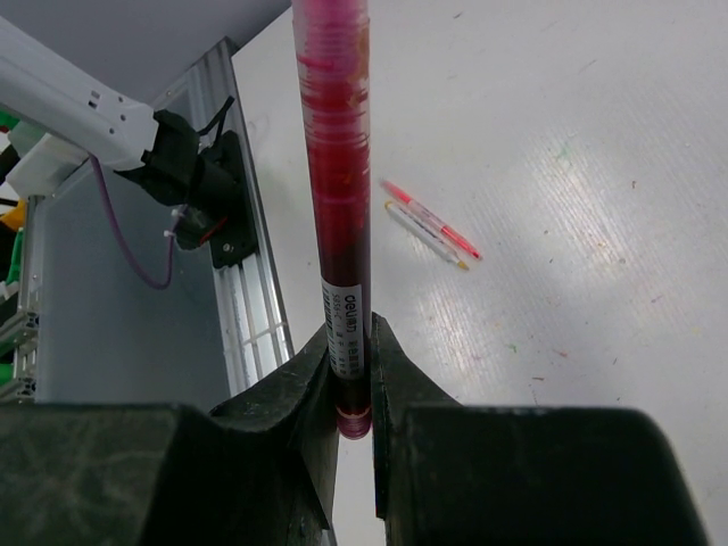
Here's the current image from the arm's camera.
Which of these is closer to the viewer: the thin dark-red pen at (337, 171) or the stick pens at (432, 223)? thin dark-red pen
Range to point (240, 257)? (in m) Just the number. 0.55
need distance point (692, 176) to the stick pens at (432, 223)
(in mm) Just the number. 212
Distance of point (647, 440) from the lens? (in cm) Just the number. 3
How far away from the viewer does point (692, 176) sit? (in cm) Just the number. 34
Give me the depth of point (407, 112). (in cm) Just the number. 49
